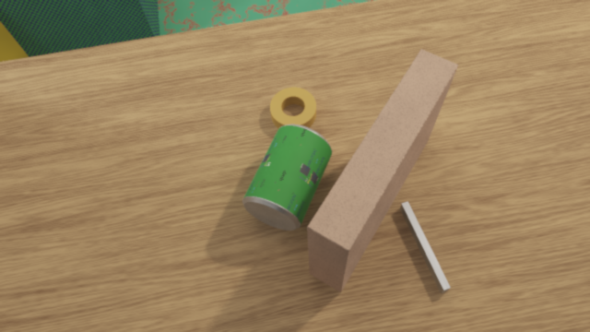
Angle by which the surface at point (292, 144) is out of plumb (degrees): 84°
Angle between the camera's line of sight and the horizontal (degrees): 63°
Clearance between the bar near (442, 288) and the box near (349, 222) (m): 0.011 meters
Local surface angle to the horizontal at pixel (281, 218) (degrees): 89°
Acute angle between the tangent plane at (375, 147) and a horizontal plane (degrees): 0°
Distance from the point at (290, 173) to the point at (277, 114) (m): 0.128 meters
